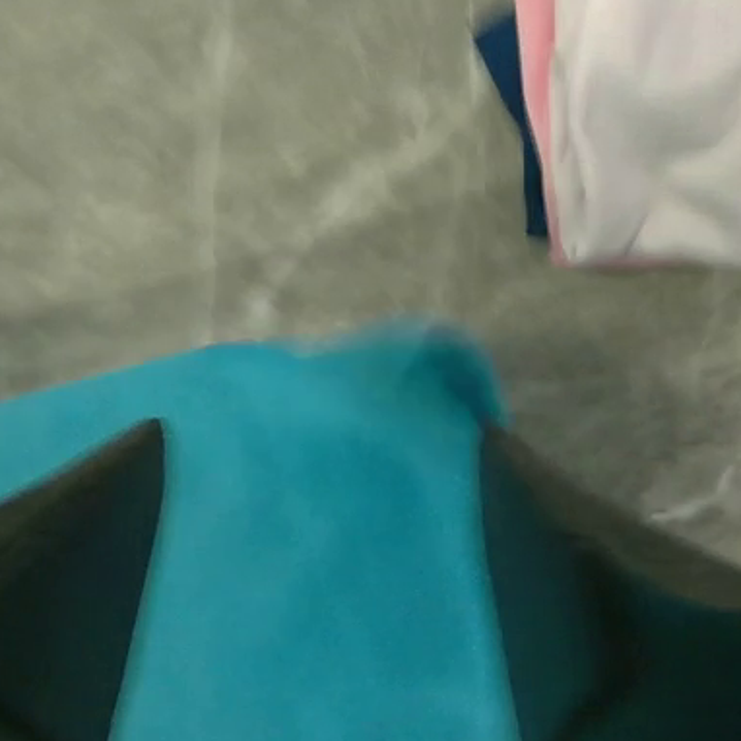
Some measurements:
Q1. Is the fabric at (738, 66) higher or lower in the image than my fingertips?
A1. Higher

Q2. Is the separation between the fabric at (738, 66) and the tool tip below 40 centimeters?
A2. Yes

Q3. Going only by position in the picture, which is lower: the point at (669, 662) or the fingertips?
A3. The point at (669, 662)

